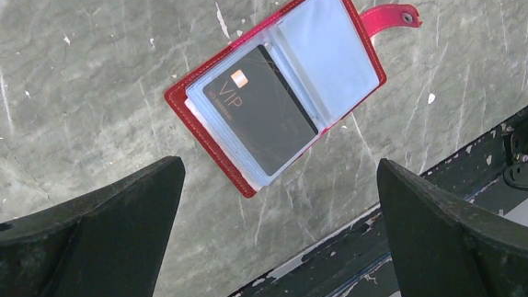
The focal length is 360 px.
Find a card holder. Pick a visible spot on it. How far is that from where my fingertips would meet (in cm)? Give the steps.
Where the fingertips would meet: at (296, 167), depth ≈ 14.9 cm
Card holder: at (264, 98), depth ≈ 26.1 cm
Forward = object depth - fingertip depth = 26.1 - 14.9 = 11.2 cm
Right of the fingertips ≈ -2.2 cm
Down from the fingertips ≈ -3.5 cm
Straight-line distance = √(forward² + right² + down²) = √(11.2² + (-2.2)² + (-3.5)²) = 11.9 cm
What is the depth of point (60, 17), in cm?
20.6
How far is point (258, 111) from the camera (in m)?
0.26
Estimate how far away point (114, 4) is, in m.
0.22
